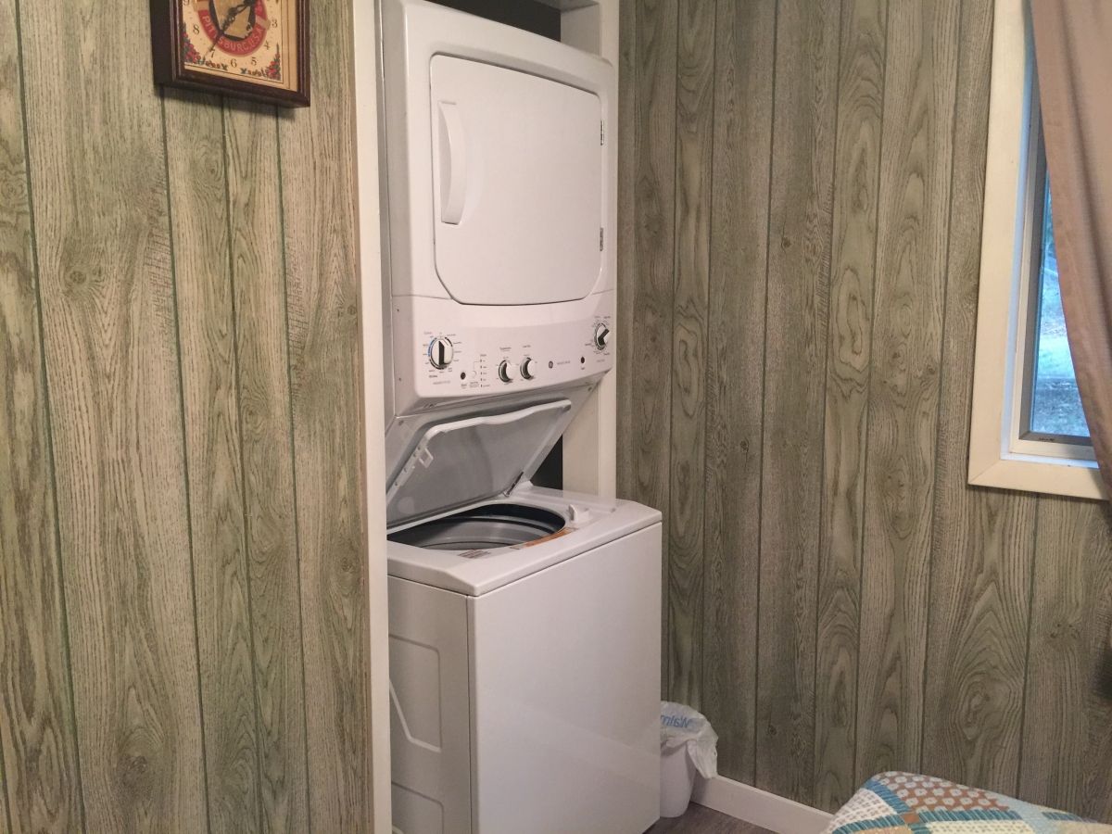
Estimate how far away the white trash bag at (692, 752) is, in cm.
258.4
